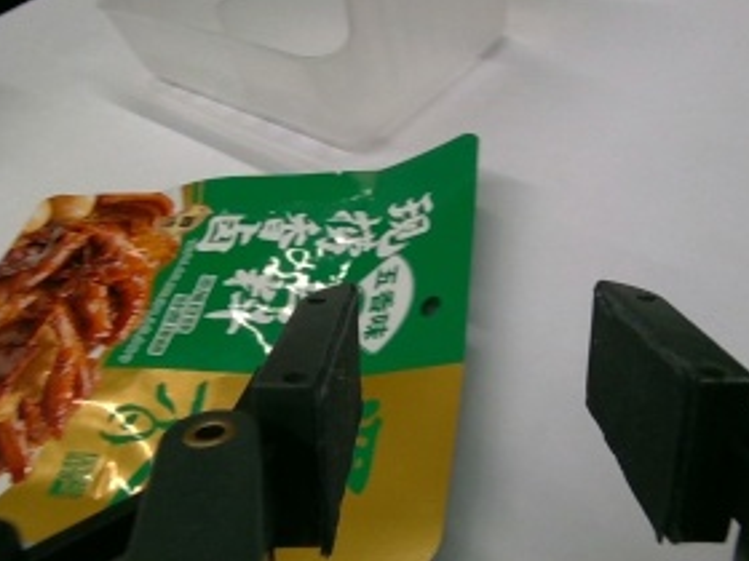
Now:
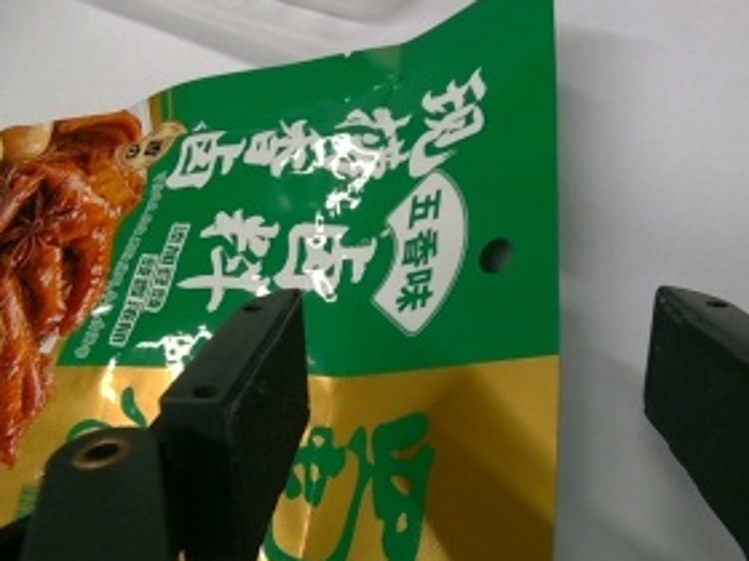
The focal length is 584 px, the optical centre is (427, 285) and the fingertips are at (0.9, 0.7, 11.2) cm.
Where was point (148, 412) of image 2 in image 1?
[179, 400]
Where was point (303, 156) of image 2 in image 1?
[303, 237]
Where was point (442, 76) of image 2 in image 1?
[404, 194]
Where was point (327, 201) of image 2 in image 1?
[318, 268]
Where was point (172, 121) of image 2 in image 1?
[201, 204]
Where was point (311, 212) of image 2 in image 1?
[306, 274]
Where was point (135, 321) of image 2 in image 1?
[169, 339]
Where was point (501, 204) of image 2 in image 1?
[436, 276]
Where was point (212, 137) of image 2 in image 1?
[234, 218]
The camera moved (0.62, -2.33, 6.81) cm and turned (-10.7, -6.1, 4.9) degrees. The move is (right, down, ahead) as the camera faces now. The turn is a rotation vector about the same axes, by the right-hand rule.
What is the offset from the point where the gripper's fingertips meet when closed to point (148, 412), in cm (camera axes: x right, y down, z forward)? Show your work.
Same point in image 1: (179, 400)
Lens distortion: small
Without the rotation = (179, 400) rotated by (10.7, 6.1, -4.9) degrees = (259, 304)
Disparity in x = 259 - 148 = 111 px
Pixels from centre = 259 - 427 = -168 px
Depth = (focal length · move right - pixels from centre · move ahead) / disparity = (584 · 0.62 - (-168) · 6.81) / 111 = (362.08 - (-1144.08)) / 111 = 1506.16 / 111 = 13.6 cm
Right of the camera = (x - centre x) · depth / focal length = (148 - 427) · 13.6 / 584 = -6.5 cm
Down from the camera = (y - centre y) · depth / focal length = (412 - 285) · 13.6 / 584 = 3.0 cm
From the fingertips = (right, down, depth) - fingertips = (-6.5, 3.0, 13.6) - (0.9, 0.7, 11.2) = (-7.4, 2.3, 2.4) cm
Between the fingers? no
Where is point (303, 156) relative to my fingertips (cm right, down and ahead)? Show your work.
Same point in image 1: (303, 237)
Lens distortion: small
Without the rotation = (303, 237) rotated by (10.7, 6.1, -4.9) degrees = (356, 134)
Disparity in x = 356 - 303 = 53 px
Pixels from centre = 356 - 427 = -71 px
Depth = (focal length · move right - pixels from centre · move ahead) / disparity = (584 · 0.62 - (-71) · 6.81) / 53 = (362.08 - (-483.51)) / 53 = 845.59 / 53 = 16.0 cm
Right of the camera = (x - centre x) · depth / focal length = (303 - 427) · 16.0 / 584 = -3.4 cm
Down from the camera = (y - centre y) · depth / focal length = (156 - 285) · 16.0 / 584 = -3.5 cm
From the fingertips = (right, down, depth) - fingertips = (-3.4, -3.5, 16.0) - (0.9, 0.7, 11.2) = (-4.3, -4.2, 4.8) cm
Between the fingers? no
